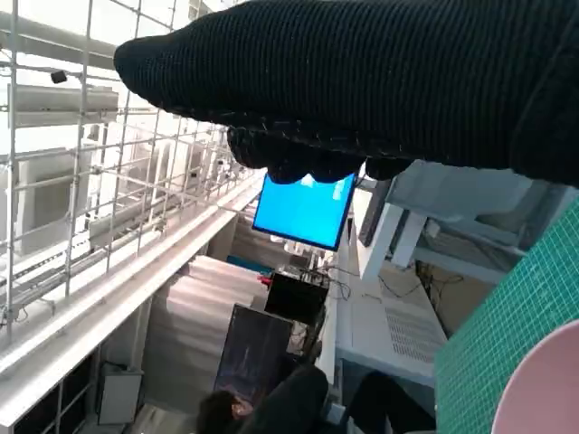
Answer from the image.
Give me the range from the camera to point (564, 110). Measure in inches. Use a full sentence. Looking through the camera, point (564, 110) is about 2.1 inches away.
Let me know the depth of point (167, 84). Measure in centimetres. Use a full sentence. Measured from the camera, point (167, 84) is 7.6 centimetres away.
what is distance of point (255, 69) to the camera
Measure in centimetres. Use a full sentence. The estimated depth of point (255, 69) from the camera is 6.8 centimetres.
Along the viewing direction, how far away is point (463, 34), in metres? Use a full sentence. From the viewpoint of this photo, point (463, 34) is 0.057 metres away.
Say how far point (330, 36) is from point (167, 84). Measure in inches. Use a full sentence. distance from point (330, 36) to point (167, 84) is roughly 1.4 inches
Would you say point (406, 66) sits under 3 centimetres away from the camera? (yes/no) No
